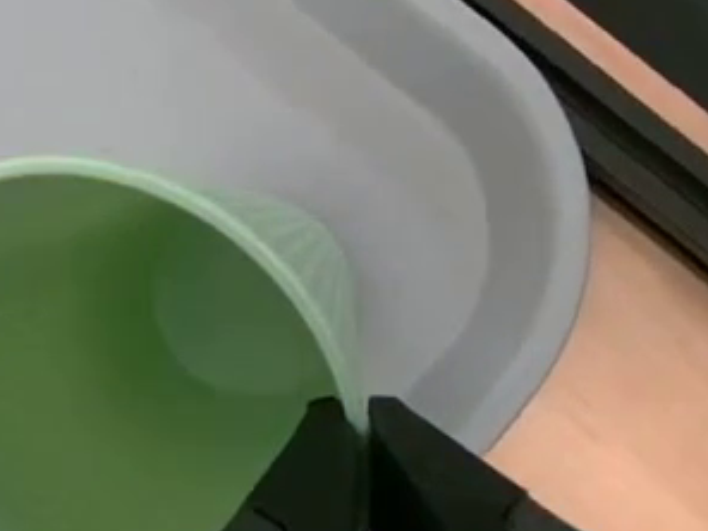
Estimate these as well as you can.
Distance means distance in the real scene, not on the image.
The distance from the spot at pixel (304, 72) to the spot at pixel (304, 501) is 16 cm.
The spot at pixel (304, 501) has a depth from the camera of 7 cm.
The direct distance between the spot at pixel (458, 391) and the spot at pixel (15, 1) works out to 16 cm.
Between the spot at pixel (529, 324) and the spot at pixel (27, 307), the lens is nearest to the spot at pixel (27, 307).
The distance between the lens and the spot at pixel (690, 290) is 22 cm.
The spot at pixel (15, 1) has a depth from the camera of 20 cm.
